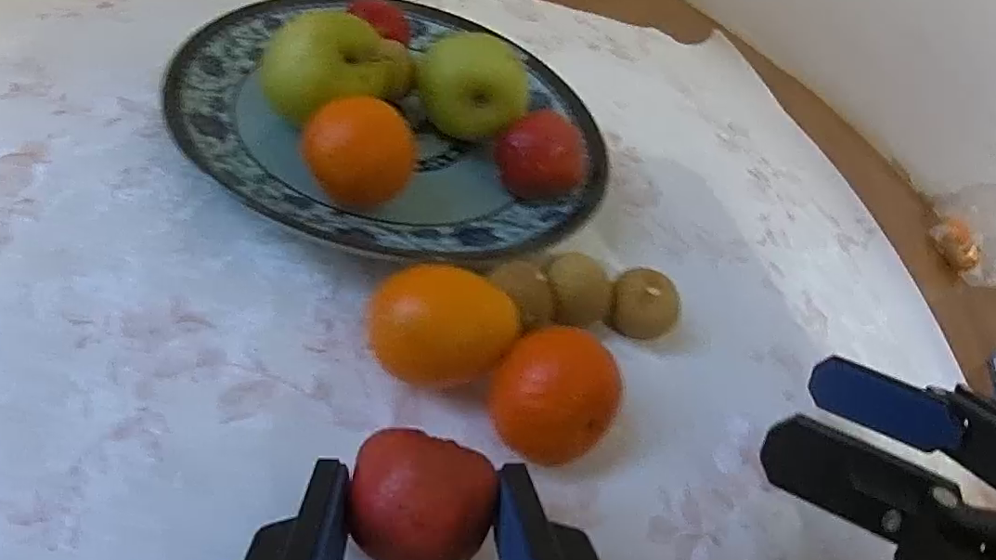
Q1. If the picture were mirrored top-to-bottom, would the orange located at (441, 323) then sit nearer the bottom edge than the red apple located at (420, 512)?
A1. yes

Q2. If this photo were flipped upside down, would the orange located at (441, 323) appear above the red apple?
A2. no

